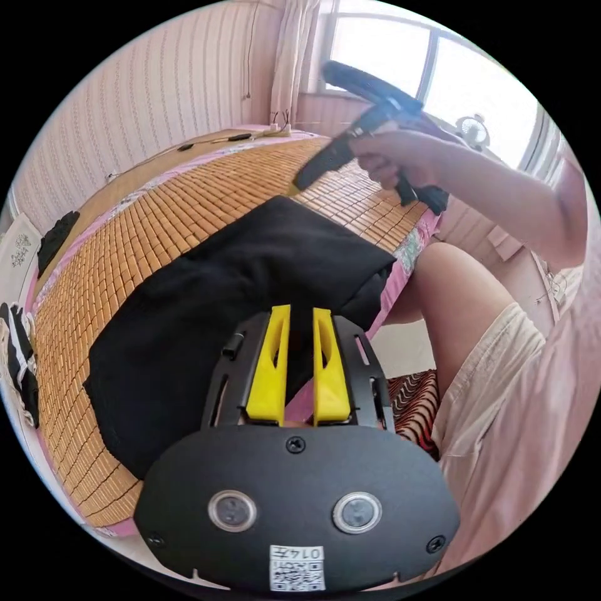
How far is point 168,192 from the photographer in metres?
0.486

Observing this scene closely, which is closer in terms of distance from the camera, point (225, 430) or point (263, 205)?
point (225, 430)

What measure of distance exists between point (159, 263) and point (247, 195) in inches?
13.17

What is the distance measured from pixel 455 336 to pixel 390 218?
0.394 meters

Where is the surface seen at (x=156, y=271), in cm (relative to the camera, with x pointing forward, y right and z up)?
(30.2, -32.2, 7.7)

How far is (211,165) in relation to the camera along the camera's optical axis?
61.5 centimetres

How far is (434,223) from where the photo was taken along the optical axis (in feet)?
1.853

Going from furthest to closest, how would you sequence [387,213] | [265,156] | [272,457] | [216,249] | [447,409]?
[265,156] → [387,213] → [216,249] → [447,409] → [272,457]

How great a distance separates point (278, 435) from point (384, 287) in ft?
1.132

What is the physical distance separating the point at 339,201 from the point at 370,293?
34.0 centimetres

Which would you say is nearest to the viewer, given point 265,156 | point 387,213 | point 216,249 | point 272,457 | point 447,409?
point 272,457

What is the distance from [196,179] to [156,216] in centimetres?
26.1

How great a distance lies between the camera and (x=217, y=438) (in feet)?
0.147

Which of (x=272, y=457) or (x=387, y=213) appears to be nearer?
(x=272, y=457)

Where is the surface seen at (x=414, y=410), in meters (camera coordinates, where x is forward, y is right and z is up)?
(0.251, 0.202, -0.190)

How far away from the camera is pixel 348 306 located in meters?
0.289

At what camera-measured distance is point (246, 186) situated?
0.504 m

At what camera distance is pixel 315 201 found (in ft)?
1.514

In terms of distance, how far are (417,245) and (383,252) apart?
0.668 feet

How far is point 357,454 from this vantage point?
0.042m

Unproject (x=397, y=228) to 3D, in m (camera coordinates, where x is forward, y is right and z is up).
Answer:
(0.447, 0.275, 0.229)

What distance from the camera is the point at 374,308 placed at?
302 millimetres

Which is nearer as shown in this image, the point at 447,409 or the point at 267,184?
the point at 447,409
